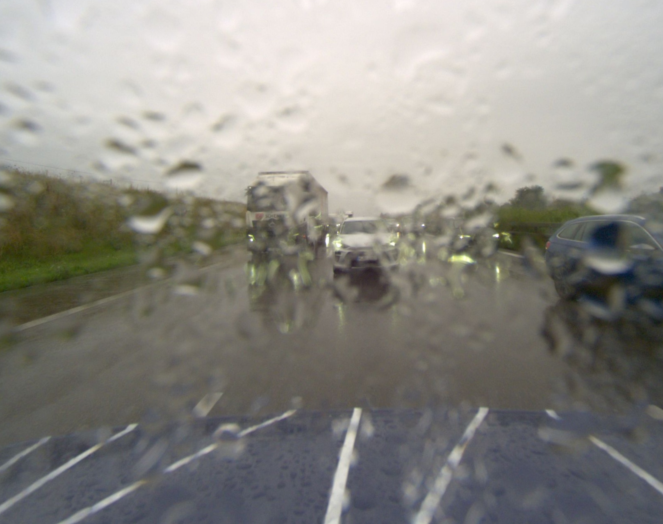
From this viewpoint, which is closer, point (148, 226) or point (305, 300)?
point (305, 300)

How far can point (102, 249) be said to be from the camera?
730 inches

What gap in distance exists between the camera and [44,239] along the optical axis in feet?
52.2

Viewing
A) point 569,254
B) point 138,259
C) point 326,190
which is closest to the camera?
point 569,254

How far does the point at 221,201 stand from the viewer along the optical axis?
46.3 meters

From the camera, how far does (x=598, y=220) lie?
34.9 feet

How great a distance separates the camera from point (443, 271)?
11.0 metres

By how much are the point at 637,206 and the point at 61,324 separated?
52226 mm

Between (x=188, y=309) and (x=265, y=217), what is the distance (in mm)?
9224

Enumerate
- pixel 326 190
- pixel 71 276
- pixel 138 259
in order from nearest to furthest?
pixel 71 276
pixel 138 259
pixel 326 190

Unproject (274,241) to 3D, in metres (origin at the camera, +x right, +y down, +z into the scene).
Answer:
(-2.41, -0.92, 16.40)

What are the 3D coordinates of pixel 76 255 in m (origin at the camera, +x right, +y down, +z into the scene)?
(-10.96, -0.38, 17.15)

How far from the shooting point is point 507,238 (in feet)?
56.6

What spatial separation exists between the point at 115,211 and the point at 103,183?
4.26 metres

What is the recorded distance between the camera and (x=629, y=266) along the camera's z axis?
4.66 meters

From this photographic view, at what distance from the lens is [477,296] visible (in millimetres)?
7480

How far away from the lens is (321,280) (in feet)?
33.7

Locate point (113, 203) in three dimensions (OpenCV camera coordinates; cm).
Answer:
(-1386, -388, 2474)

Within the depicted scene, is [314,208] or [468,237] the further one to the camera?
[314,208]

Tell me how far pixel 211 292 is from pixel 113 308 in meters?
1.96

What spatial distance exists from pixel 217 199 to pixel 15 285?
3703cm

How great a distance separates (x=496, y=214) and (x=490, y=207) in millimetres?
726

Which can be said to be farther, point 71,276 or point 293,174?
point 293,174
